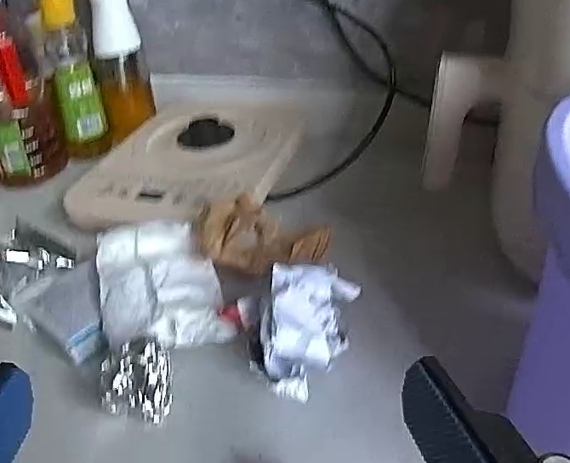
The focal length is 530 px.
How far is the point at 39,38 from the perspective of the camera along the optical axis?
0.47 meters

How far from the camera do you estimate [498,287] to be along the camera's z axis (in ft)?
1.14

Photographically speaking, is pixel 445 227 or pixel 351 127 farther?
pixel 351 127

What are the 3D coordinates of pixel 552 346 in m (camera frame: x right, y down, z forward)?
(0.105, 0.045, 0.182)

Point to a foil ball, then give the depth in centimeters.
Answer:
(139, 379), 25.7 centimeters

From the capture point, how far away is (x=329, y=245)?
399mm

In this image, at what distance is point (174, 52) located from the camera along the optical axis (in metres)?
0.57

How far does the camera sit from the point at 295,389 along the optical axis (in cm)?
27.3

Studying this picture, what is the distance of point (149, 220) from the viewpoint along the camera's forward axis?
392 mm

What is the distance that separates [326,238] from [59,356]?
205mm

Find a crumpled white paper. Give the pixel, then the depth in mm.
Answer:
[300, 317], 273 mm

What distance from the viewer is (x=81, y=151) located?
0.54m

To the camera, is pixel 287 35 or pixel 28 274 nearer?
pixel 28 274

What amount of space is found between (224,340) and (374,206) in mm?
183

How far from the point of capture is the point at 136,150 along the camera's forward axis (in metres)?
0.49

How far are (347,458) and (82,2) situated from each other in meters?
0.49

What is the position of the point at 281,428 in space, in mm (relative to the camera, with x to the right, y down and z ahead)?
(0, 107, 272)

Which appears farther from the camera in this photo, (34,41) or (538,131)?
(34,41)

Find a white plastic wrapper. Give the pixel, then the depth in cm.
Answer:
(155, 287), 32.1 cm

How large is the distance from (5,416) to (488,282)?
33.2 cm

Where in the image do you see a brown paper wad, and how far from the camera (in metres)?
[245, 231], 0.324 metres
